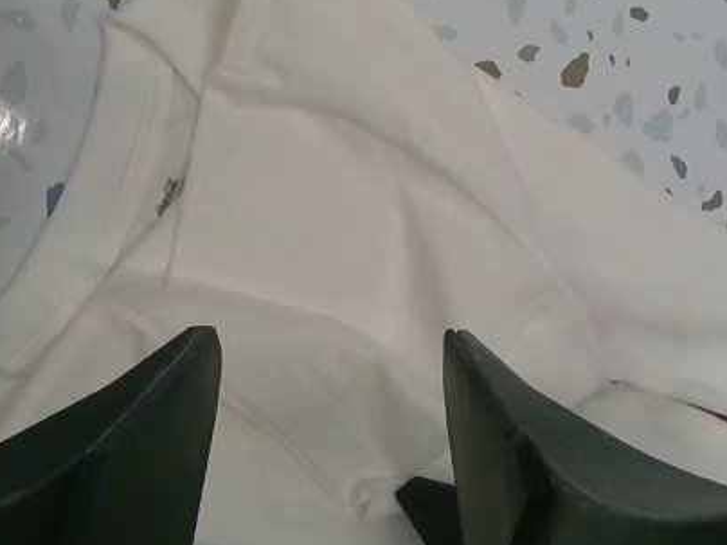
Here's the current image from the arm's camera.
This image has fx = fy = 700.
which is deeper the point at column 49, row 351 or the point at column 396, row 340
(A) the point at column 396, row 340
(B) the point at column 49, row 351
(A) the point at column 396, row 340
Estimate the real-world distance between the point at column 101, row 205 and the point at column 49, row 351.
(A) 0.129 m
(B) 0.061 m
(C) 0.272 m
(B) 0.061 m
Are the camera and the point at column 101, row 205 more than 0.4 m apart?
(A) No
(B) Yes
(A) No
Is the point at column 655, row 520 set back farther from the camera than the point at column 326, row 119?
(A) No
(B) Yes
(A) No
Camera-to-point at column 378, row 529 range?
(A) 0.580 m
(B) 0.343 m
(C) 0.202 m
(B) 0.343 m
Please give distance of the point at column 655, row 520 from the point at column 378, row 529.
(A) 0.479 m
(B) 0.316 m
(B) 0.316 m
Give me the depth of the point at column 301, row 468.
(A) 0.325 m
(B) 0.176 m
(A) 0.325 m
